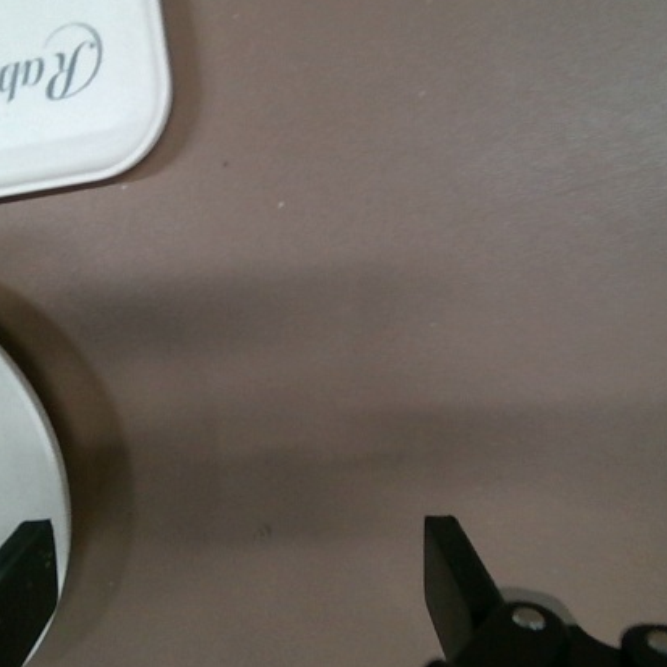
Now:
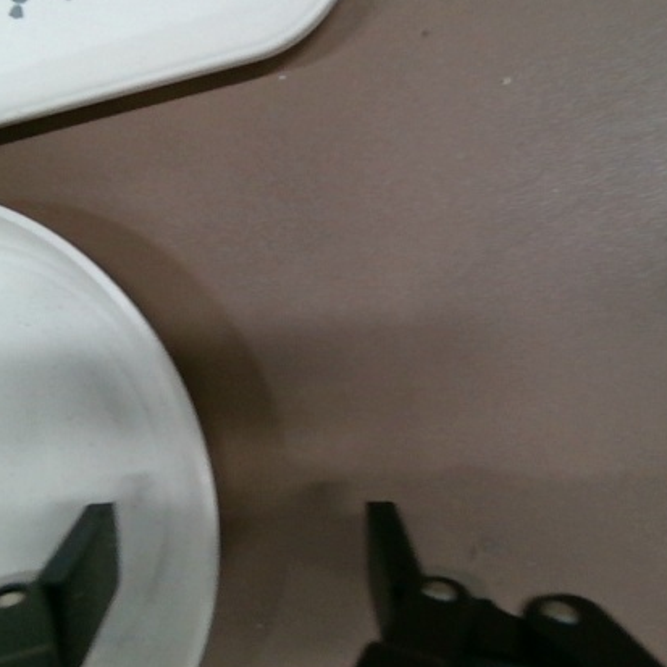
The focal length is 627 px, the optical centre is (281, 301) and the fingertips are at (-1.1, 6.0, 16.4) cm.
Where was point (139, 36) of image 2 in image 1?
[17, 148]
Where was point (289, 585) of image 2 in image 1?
[132, 555]
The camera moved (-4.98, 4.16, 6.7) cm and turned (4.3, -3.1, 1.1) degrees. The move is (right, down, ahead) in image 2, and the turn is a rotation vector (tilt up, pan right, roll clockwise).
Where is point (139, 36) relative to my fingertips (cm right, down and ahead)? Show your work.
Same point in image 1: (17, 148)
Lens distortion: small
Corrected for the turn = (17, 148) rotated by (-4.3, 3.1, -1.1) degrees = (57, 204)
Shift in y = 204 - 36 = 168 px
Pixels from centre = 204 - 301 = -97 px
Depth = (focal length · move down - pixels from centre · move ahead) / shift = (627 · 4.16 - (-97) · 6.7) / 168 = (2608.32 - (-649.9)) / 168 = 3258.22 / 168 = 19.4 cm
Right of the camera = (x - centre x) · depth / focal length = (139 - 281) · 19.4 / 627 = -4.4 cm
Down from the camera = (y - centre y) · depth / focal length = (36 - 301) · 19.4 / 627 = -8.2 cm
Offset = (right, down, depth) - fingertips = (-4.4, -8.2, 19.4) - (-1.1, 6.0, 16.4) = (-3.3, -14.2, 3.0) cm
Between the fingers? no
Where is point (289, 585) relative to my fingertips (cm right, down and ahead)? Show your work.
Same point in image 1: (132, 555)
Lens distortion: small
Corrected for the turn = (132, 555) rotated by (-4.3, 3.1, -1.1) degrees = (168, 611)
Shift in x = 168 - 289 = -121 px
Pixels from centre = 168 - 281 = -113 px
Depth = (focal length · move right - pixels from centre · move ahead) / shift = (627 · (-4.98) - (-113) · 6.7) / (-121) = (-3122.46 - (-757.1)) / (-121) = -2365.36 / (-121) = 19.5 cm
Right of the camera = (x - centre x) · depth / focal length = (289 - 281) · 19.5 / 627 = 0.2 cm
Down from the camera = (y - centre y) · depth / focal length = (585 - 301) · 19.5 / 627 = 8.8 cm
Offset = (right, down, depth) - fingertips = (0.2, 8.8, 19.5) - (-1.1, 6.0, 16.4) = (1.3, 2.8, 3.1) cm
Between the fingers? no
